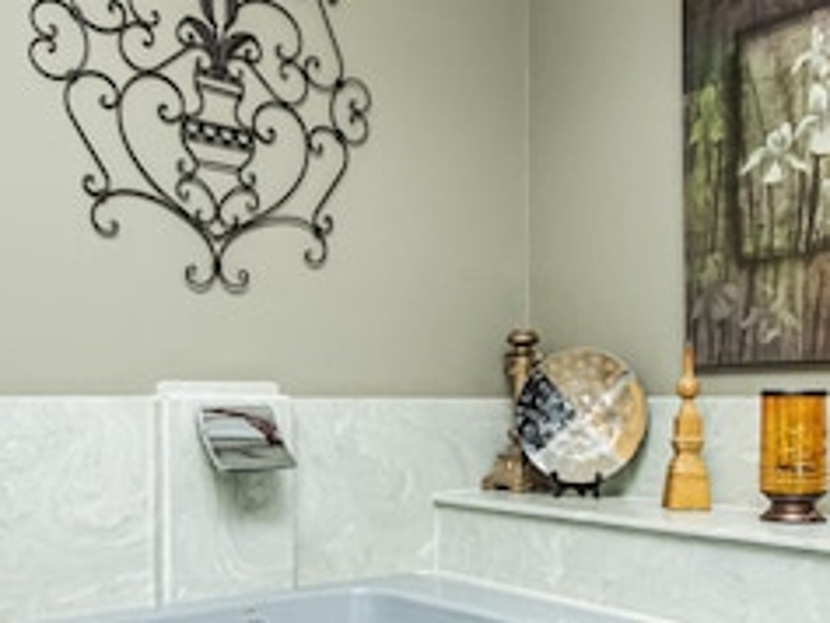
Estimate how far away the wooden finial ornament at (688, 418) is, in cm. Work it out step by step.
Edge pixels: (686, 345), (686, 513)
Real size ~ 36.4 cm
Apparent size = 513 - 345 = 168 px
Focal length ~ 960 px
Depth = focal length * real size / apparent size = 960 * 36.4 / 168 = 208.0 cm
